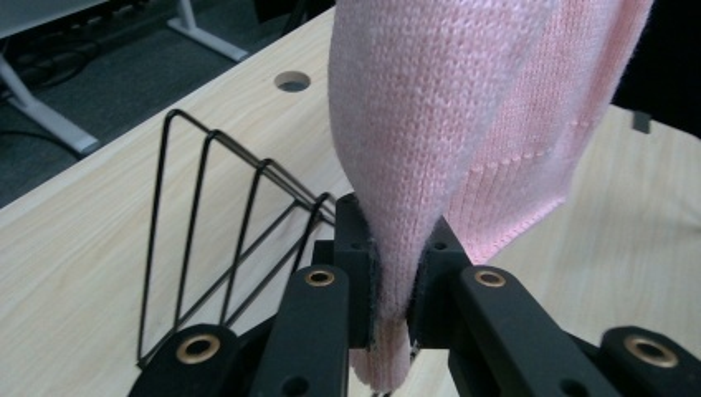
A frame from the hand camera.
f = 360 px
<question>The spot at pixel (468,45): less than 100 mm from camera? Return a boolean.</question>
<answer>True</answer>
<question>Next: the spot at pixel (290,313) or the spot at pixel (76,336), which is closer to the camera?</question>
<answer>The spot at pixel (290,313)</answer>
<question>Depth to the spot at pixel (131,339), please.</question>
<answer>280 mm</answer>
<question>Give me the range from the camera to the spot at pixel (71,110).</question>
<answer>1455 mm</answer>
